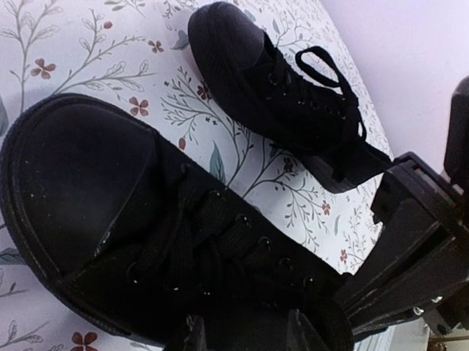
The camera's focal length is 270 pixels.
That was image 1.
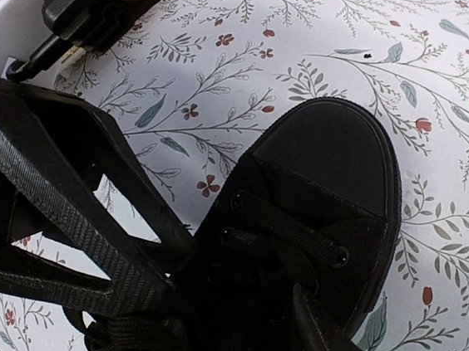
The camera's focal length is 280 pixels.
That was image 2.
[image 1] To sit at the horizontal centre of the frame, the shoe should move left.
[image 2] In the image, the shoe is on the right.
